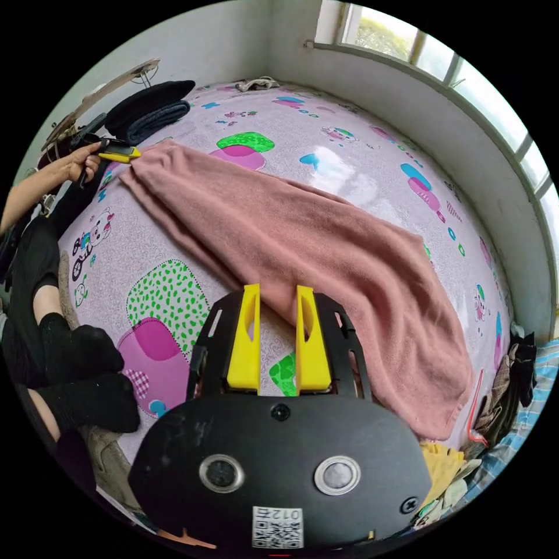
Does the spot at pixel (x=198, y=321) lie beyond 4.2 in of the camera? yes
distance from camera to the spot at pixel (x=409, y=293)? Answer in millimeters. Roughly 226 mm from the viewpoint.
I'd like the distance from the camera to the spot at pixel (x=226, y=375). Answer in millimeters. Roughly 61 mm from the viewpoint.
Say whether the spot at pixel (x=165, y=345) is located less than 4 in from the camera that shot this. no
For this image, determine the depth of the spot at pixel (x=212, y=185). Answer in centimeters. 25.5 cm, roughly.
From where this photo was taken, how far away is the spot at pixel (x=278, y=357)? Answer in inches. Around 8.2 in.
